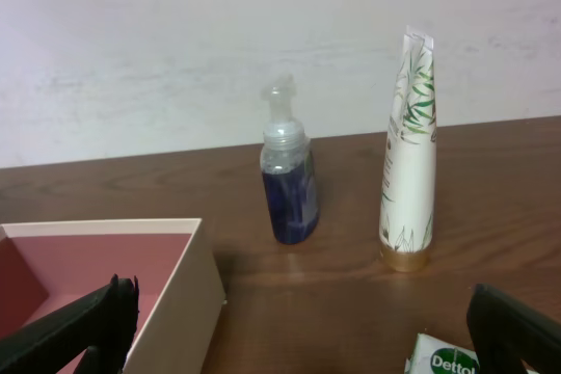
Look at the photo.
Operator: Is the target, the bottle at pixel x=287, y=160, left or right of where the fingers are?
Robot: The bottle at pixel x=287, y=160? left.
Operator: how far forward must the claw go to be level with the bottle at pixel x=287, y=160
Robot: 235 mm ahead.
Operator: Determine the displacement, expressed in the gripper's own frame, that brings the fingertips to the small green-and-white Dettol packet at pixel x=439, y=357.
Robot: It's 89 mm right, 120 mm down and 79 mm forward in the gripper's frame.
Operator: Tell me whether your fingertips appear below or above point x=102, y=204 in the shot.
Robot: The fingertips appear below point x=102, y=204 in the shot.
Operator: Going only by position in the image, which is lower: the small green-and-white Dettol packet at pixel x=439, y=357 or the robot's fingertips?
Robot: The small green-and-white Dettol packet at pixel x=439, y=357 is lower in the image.
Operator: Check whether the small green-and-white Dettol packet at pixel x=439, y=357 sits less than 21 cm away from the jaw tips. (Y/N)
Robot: Y
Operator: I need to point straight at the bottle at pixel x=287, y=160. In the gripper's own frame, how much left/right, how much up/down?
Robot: Aligning the claw with the bottle at pixel x=287, y=160 in the gripper's own frame takes 15 mm left and 42 mm down.
